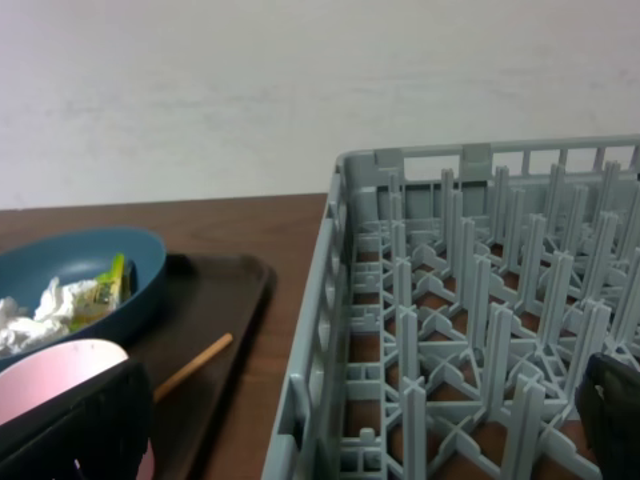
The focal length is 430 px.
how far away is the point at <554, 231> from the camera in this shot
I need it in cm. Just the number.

42.5

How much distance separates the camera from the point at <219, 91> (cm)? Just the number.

57.4

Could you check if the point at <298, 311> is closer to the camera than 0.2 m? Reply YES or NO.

NO.

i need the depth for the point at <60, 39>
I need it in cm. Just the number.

56.9

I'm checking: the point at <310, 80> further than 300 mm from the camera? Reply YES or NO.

YES.

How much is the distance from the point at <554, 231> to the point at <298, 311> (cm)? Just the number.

27.2

